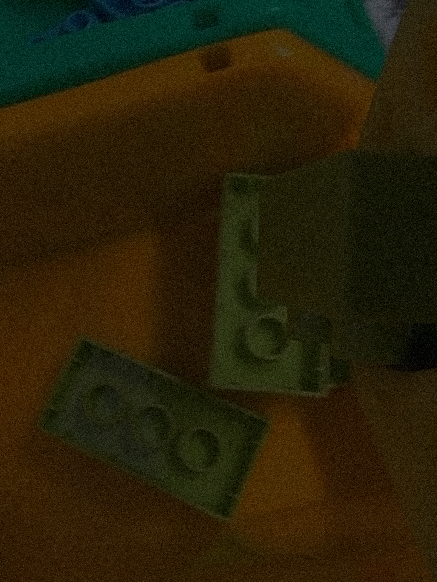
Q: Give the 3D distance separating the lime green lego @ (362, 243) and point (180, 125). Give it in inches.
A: 3.9
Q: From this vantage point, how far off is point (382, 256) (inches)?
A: 2.7
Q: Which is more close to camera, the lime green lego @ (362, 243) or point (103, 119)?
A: lime green lego @ (362, 243)
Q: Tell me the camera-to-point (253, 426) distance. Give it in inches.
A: 7.2
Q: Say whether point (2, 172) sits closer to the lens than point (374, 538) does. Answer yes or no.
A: no
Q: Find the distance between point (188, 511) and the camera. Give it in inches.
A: 7.4
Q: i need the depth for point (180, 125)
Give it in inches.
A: 6.1
